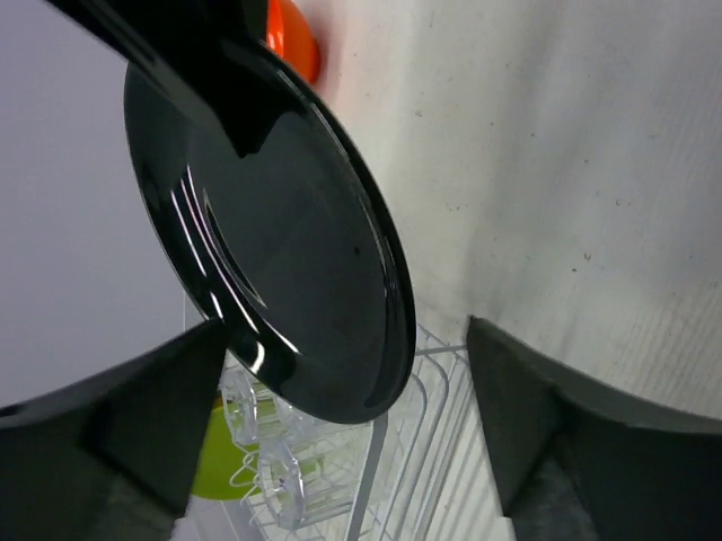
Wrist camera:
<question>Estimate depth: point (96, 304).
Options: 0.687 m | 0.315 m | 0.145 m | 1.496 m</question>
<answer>0.687 m</answer>
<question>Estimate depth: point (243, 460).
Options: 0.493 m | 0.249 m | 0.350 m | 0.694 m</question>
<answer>0.493 m</answer>
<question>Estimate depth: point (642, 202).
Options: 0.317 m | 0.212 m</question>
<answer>0.212 m</answer>
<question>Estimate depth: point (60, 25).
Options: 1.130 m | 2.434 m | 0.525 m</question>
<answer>0.525 m</answer>
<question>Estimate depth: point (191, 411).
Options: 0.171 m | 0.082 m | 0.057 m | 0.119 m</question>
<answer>0.119 m</answer>
